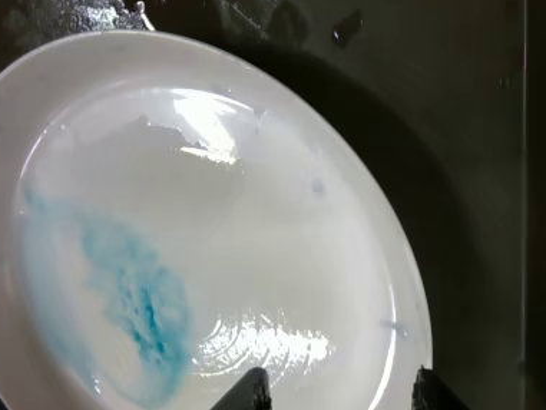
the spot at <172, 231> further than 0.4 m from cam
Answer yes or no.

no

